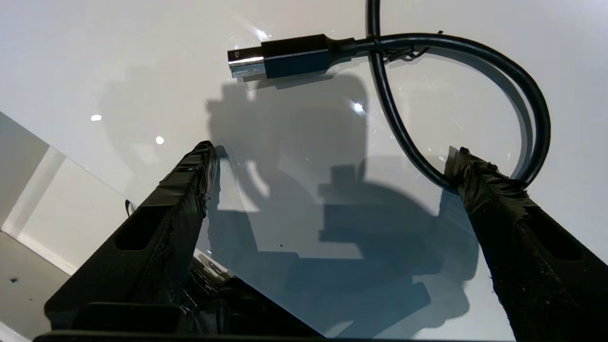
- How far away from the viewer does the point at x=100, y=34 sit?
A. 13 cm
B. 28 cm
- A
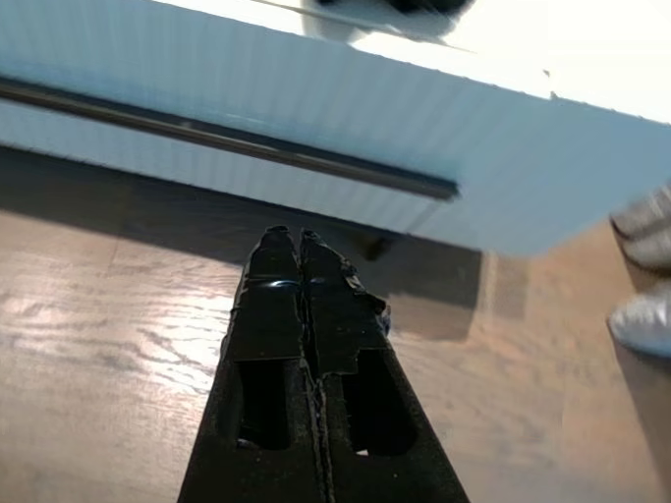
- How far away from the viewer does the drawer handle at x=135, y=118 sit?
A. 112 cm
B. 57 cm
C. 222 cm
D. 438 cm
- B
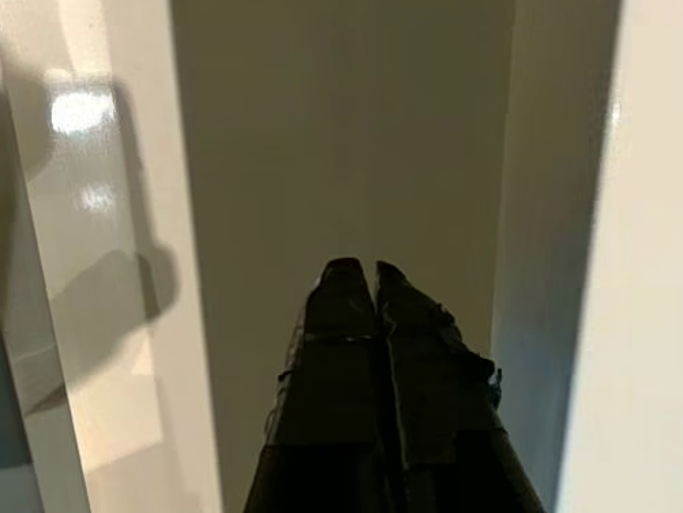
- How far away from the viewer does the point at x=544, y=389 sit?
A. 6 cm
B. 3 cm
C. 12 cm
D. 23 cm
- C
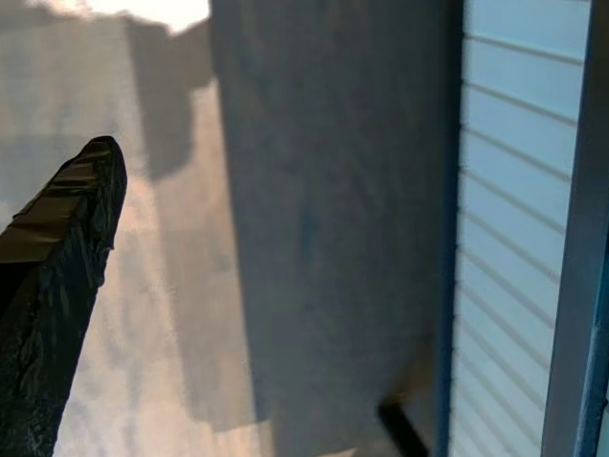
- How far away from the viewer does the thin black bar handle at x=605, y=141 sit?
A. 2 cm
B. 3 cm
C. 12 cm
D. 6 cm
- C
